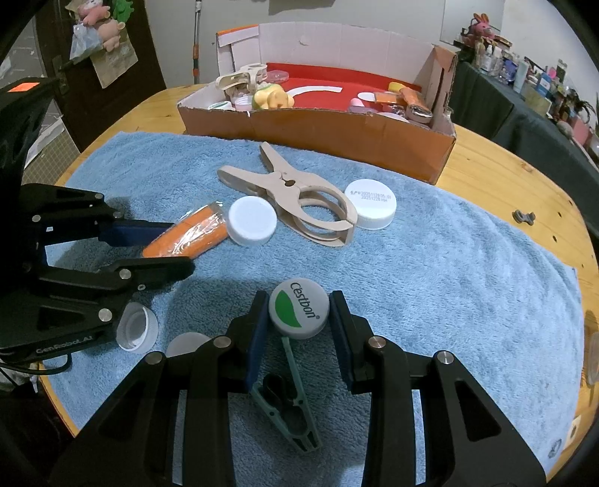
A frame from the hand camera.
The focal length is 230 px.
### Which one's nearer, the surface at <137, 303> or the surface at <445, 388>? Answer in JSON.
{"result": "surface at <445, 388>"}

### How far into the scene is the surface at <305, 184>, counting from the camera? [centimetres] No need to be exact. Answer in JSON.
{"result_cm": 15}

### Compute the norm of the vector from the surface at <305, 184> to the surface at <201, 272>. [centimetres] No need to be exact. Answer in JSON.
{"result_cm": 9}

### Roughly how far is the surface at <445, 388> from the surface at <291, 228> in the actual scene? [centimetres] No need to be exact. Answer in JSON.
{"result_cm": 13}

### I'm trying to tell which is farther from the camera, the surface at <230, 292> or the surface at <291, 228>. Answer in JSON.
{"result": "surface at <291, 228>"}

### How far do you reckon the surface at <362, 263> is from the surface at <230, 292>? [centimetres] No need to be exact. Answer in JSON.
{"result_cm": 8}

